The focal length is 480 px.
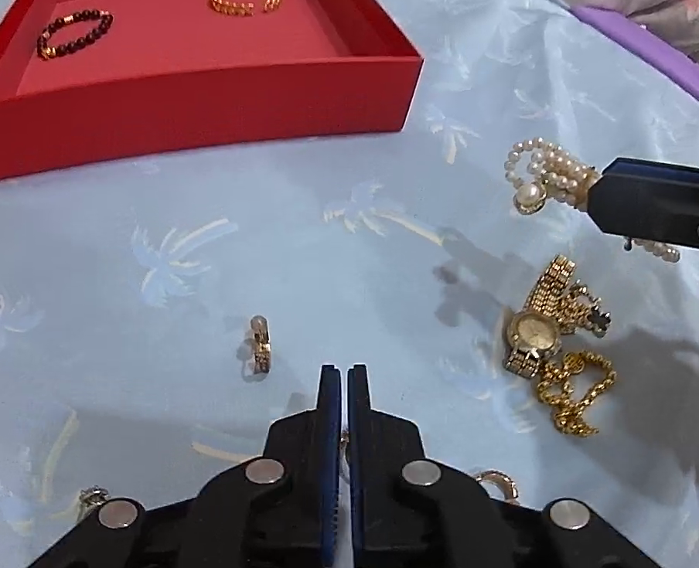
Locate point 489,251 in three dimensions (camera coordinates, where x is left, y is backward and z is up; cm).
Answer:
(-6.4, -20.9, 1.4)

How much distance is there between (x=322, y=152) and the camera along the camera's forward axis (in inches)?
9.40

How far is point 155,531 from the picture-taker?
0.225 ft

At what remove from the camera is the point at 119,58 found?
0.27 metres

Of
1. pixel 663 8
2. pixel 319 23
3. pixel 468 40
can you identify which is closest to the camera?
pixel 319 23

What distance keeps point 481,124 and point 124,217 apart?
217 mm

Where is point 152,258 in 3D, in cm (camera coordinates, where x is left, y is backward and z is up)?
(7.9, -17.9, 1.0)

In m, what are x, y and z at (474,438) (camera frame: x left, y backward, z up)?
(-0.042, -0.150, -0.052)

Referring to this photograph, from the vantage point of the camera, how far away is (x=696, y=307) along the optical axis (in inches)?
8.08

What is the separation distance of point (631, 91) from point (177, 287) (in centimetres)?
45.8

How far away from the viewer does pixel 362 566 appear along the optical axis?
0.07 m

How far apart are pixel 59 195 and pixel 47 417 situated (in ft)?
0.37

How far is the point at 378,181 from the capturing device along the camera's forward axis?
9.07 inches

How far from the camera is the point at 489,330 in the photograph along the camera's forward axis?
0.18m

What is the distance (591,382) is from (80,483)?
18.5 cm

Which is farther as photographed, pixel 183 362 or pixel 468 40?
pixel 468 40

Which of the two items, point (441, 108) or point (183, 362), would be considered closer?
point (183, 362)

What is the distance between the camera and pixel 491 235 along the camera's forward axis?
0.22m

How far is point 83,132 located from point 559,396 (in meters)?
0.24

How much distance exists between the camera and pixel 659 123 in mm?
358

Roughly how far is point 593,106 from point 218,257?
1.094ft

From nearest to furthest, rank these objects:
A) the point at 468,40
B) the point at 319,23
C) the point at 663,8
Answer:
the point at 319,23 < the point at 468,40 < the point at 663,8
